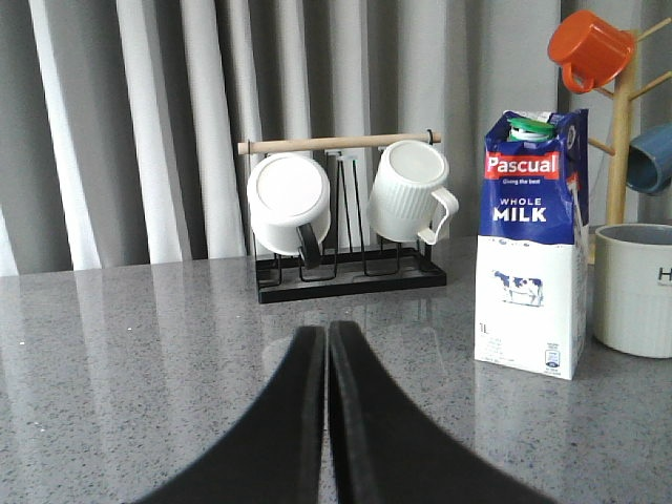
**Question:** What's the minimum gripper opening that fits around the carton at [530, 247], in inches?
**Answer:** I'd put it at 3.4 inches.

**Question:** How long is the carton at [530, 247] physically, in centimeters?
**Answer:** Estimated 20.6 centimeters.

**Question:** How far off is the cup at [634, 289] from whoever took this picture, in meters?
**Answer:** Approximately 0.419 meters.

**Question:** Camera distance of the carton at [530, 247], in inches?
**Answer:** Maybe 15.7 inches.

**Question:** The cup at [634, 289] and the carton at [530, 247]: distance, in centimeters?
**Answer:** Looks like 9.9 centimeters.

